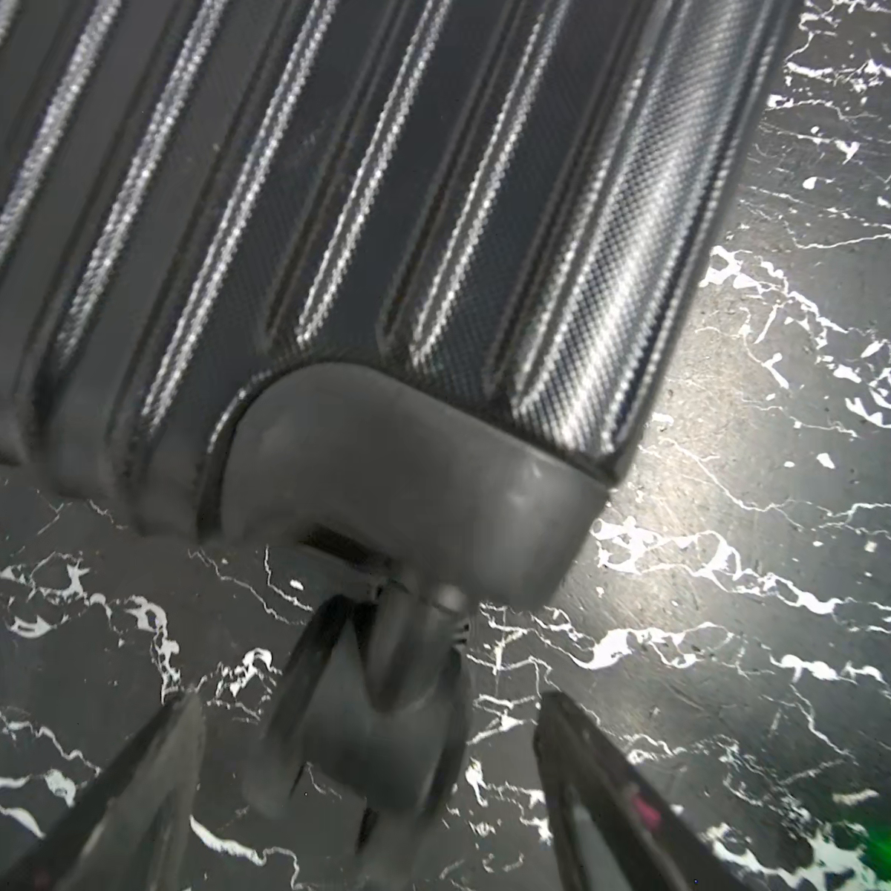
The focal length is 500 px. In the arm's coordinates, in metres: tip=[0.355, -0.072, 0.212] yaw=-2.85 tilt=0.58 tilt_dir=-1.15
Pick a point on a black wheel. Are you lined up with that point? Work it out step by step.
Black wheel: pixel (371, 739)
Spot straight below the gripper: (381, 699)
Gap right in the picture ≈ -0.003 m
Gap up in the picture ≈ -0.009 m
Picture right, in the arm's axes = (cos(yaw), sin(yaw)) = (cos(-2.85), sin(-2.85)) = (-0.958, -0.287)
Picture up, in the arm's axes = (-sin(yaw), cos(yaw)) = (0.287, -0.958)
Move = gap right × picture right + gap up × picture up = -0.003 × (-0.958, -0.287) + (-0.009) × (0.287, -0.958) = (0.000, 0.009) m
Target = tip + move = (0.355, -0.072) + (0.000, 0.009) = (0.355, -0.063) m
Length of the move = √(0.000² + 0.009²) = 0.009 m
Lined up (within 0.02 m)? 0.009 < 0.02, so yes
